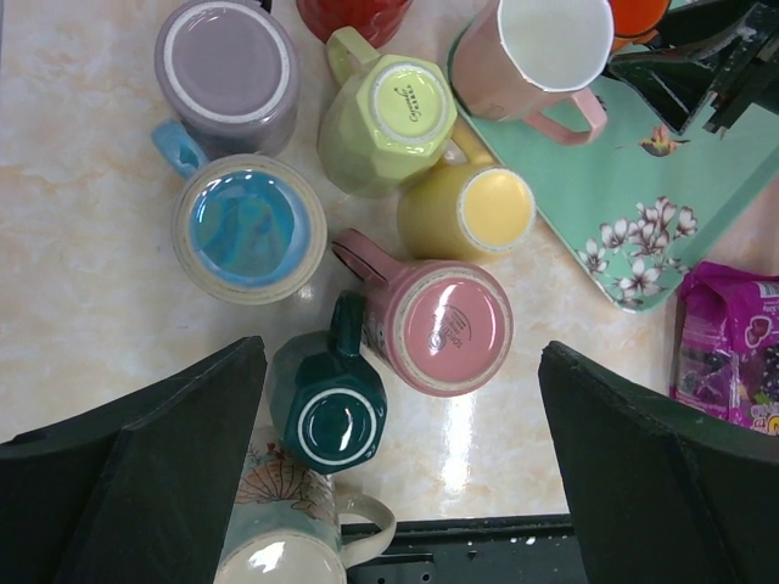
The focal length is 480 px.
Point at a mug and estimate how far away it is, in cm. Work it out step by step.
Location: (440, 319)
Edge pixels: (398, 374), (431, 262)
Size in pixels = sqrt((431 - 398)^2 + (374 - 262)^2) = 117 px
Actual size ≈ 7.0 cm
Distance = focal length * actual size / size in pixels = 480 * 7.0 / 117 = 28.7 cm
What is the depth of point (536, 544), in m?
0.449
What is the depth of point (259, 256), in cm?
26.0
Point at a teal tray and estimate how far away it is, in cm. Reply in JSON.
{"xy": [642, 200], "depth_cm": 45.2}
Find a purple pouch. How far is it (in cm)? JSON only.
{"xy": [728, 352], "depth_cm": 41.4}
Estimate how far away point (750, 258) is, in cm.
49.5
